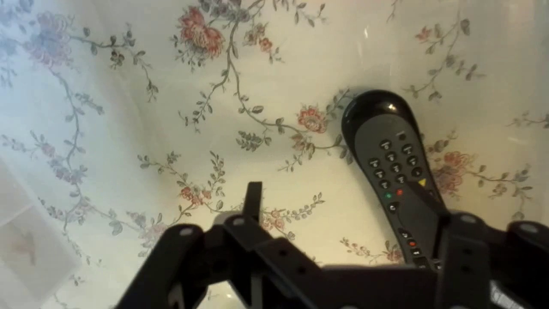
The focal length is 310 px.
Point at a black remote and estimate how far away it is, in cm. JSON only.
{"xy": [380, 130], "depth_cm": 22.7}
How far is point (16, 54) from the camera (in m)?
0.261
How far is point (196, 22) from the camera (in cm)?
23.8
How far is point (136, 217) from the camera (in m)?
0.316
